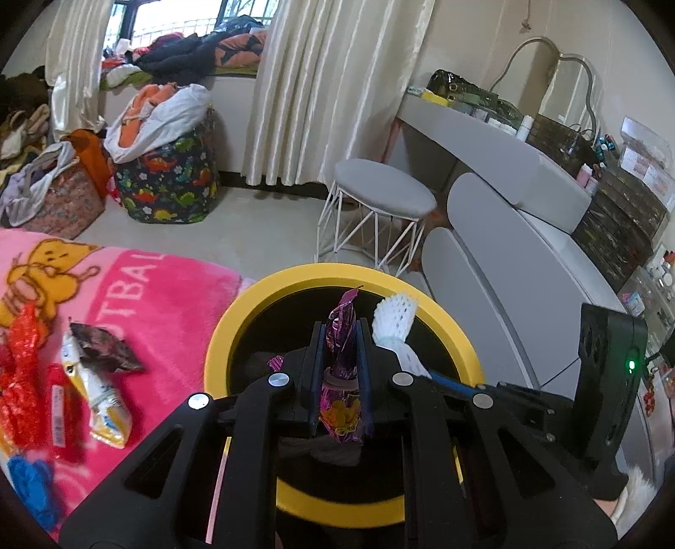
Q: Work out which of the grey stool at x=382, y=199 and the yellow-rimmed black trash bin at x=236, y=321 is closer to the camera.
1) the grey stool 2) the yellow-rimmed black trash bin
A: 2) the yellow-rimmed black trash bin
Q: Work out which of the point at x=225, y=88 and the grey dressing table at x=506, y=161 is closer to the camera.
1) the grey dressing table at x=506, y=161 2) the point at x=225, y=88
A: 1) the grey dressing table at x=506, y=161
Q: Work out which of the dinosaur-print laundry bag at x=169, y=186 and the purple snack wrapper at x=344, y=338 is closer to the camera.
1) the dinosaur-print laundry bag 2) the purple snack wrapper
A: 2) the purple snack wrapper
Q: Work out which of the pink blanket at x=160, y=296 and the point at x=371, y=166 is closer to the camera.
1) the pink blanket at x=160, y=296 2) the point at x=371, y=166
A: 1) the pink blanket at x=160, y=296
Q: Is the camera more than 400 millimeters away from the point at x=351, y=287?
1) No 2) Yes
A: 1) No
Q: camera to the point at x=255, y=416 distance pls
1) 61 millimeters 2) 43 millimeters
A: 1) 61 millimeters
